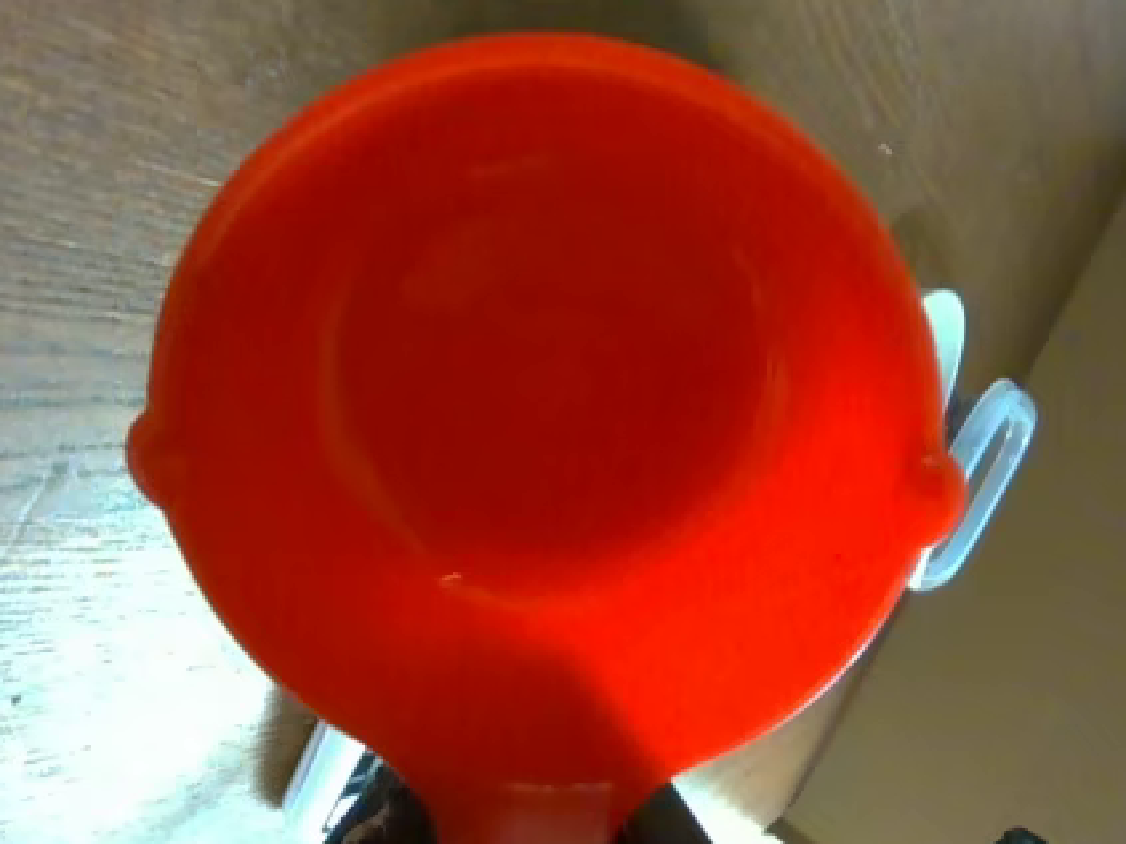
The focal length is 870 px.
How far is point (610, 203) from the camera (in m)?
0.084
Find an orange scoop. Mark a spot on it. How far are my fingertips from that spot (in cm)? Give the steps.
Where the fingertips would meet: at (530, 787), depth ≈ 9.5 cm
Orange scoop: at (541, 464), depth ≈ 9.4 cm
Ahead = object depth − fingertip depth = 9.4 − 9.5 = -0.1 cm
Right of the fingertips ≈ 0.1 cm
Down from the fingertips ≈ -3.6 cm
Distance = √(ahead² + right² + down²) = √((-0.1)² + 0.1² + (-3.6)²) = 3.6 cm
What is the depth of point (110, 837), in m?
0.201
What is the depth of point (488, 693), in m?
0.085
